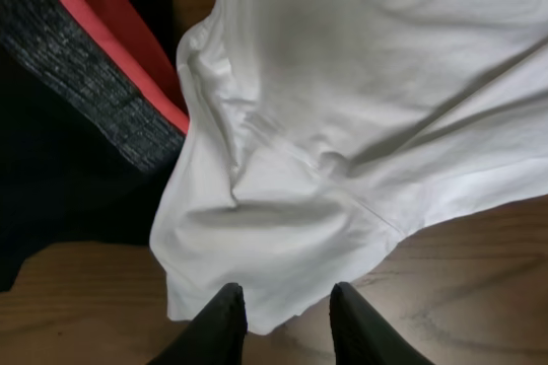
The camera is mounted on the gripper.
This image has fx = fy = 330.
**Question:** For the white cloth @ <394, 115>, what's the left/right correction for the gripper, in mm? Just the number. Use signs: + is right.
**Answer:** 74

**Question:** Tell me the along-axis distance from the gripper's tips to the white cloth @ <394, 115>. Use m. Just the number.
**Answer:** 0.157

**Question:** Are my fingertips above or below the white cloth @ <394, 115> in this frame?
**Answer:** below

